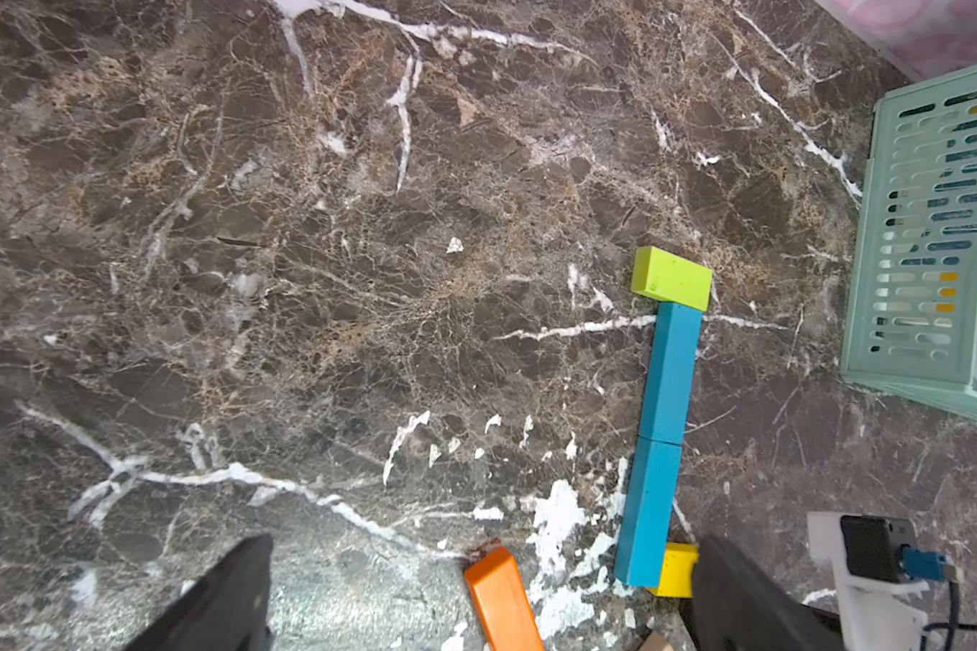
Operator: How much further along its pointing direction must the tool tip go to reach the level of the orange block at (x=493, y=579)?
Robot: Approximately 11.8 cm.
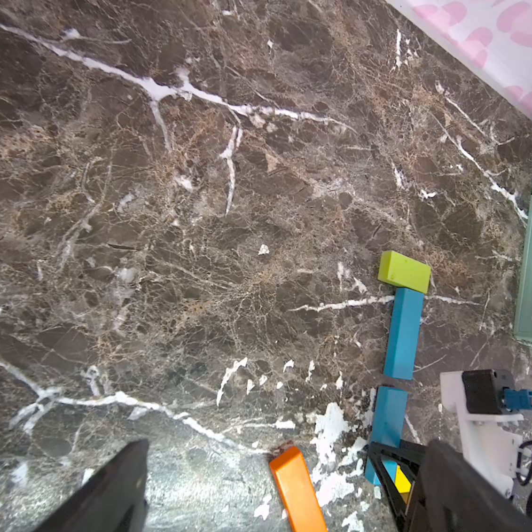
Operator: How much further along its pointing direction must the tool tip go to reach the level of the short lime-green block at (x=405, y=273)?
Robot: Approximately 24.3 cm.
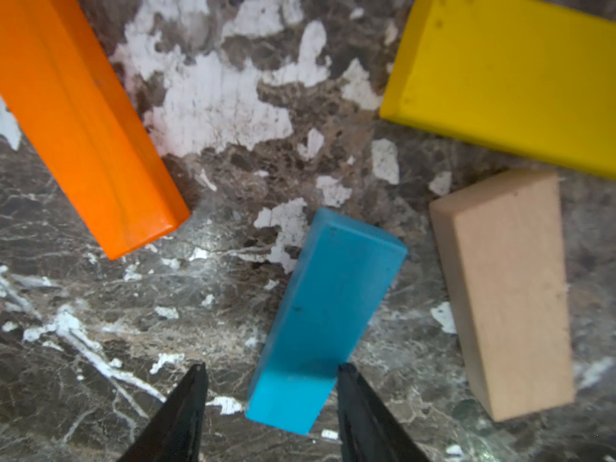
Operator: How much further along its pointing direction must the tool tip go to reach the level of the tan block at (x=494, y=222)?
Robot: Approximately 1.1 cm.
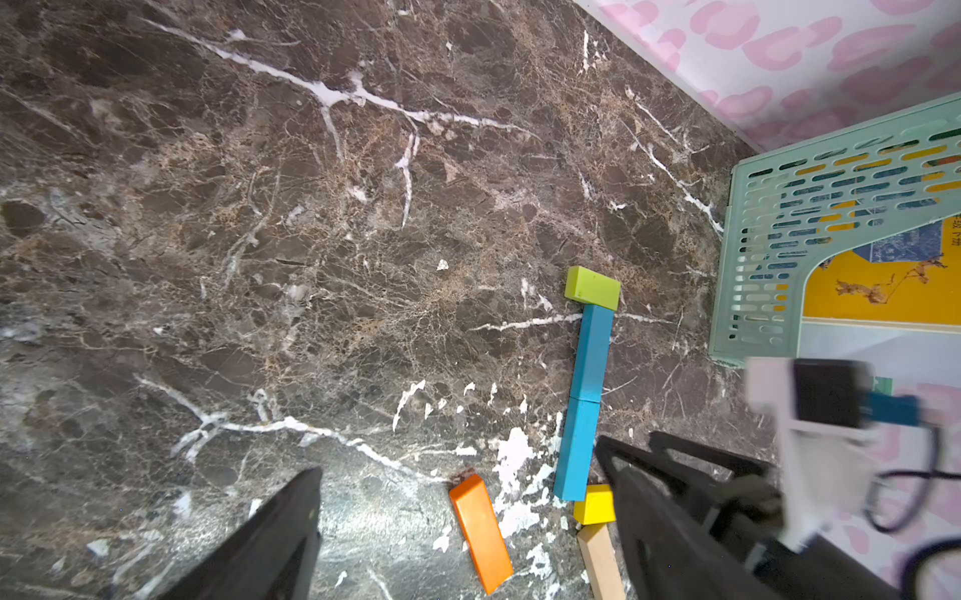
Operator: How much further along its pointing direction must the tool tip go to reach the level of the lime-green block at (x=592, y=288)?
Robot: Approximately 24.3 cm.
